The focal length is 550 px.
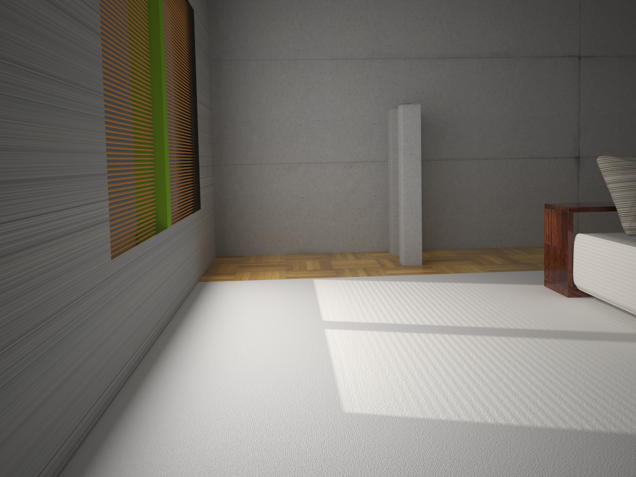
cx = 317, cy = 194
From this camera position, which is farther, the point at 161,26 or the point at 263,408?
the point at 161,26

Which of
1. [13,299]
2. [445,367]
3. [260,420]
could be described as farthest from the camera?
[445,367]

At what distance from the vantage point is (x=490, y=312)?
399 centimetres

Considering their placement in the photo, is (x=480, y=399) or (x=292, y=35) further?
(x=292, y=35)

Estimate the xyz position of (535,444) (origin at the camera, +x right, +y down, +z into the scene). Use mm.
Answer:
(855, 981, 2156)

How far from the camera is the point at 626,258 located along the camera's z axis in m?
3.62

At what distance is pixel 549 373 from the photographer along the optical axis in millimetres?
2848

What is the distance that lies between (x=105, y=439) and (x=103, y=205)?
1.01m

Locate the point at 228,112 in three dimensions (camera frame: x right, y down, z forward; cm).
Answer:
(-105, -97, 646)

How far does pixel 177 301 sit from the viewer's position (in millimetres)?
4210

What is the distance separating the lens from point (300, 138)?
653cm

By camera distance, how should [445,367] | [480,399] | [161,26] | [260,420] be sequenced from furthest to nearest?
[161,26] > [445,367] > [480,399] > [260,420]

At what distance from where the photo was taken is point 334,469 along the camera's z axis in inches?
79.2

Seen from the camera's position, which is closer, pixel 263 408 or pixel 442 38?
pixel 263 408

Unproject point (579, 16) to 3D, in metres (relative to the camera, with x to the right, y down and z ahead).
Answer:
(3.16, -2.15, 6.63)

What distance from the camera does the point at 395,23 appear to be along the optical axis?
6.51 metres

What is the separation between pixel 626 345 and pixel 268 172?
167 inches

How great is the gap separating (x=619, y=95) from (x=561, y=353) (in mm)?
4752

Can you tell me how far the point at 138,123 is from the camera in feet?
12.6

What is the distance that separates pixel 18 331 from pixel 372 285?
3498 mm

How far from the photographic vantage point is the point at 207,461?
6.84 feet

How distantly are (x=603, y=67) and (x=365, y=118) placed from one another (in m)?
2.98

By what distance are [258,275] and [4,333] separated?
382 cm
